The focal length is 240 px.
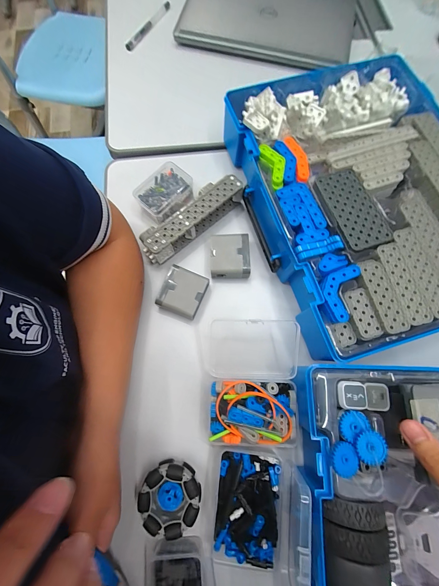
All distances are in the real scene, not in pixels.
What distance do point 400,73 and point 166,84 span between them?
2.150 feet

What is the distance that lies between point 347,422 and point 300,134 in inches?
13.59

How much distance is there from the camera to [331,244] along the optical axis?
0.268 m

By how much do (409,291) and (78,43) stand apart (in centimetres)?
118.8

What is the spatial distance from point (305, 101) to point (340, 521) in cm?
45.6

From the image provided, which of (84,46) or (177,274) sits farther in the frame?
(84,46)

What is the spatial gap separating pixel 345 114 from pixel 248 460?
0.424m

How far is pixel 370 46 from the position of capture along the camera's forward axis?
43.3cm

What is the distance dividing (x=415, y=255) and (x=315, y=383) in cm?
17.6

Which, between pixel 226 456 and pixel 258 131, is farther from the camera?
pixel 258 131

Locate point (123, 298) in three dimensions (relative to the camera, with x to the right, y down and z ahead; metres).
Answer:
(-0.107, 0.007, 0.264)

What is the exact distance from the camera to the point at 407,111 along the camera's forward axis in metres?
0.323

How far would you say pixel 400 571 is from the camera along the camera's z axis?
0.238m

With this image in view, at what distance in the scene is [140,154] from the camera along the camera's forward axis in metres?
0.371

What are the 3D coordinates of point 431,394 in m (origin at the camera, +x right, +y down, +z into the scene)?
(0.174, 0.084, 0.204)

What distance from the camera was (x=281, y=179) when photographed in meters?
0.287

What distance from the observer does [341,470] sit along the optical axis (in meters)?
0.206

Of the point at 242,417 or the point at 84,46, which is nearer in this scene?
the point at 242,417

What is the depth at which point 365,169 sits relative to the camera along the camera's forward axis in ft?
0.954

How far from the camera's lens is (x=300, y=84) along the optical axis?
12.78 inches

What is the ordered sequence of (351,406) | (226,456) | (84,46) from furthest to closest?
(84,46)
(226,456)
(351,406)

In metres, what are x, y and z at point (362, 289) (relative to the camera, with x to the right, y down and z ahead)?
(0.150, -0.003, 0.260)

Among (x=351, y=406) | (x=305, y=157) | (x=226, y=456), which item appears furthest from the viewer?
(x=305, y=157)
